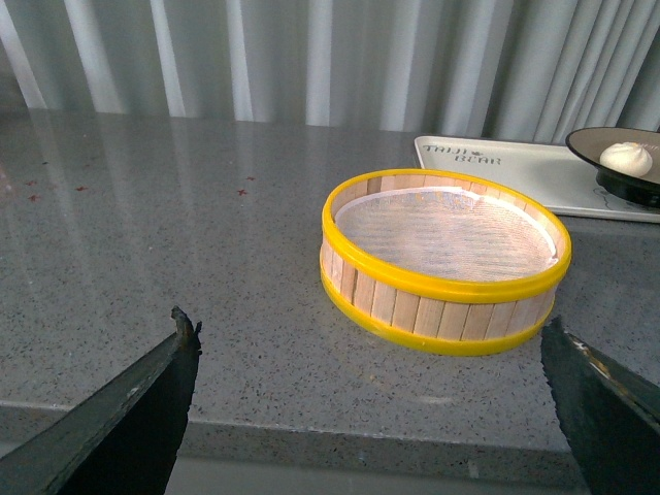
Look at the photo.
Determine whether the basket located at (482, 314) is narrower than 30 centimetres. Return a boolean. true
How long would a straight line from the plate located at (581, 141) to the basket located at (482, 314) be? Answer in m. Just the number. 0.459
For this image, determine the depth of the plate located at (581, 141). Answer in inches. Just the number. 23.8
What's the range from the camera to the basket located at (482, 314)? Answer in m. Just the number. 0.294
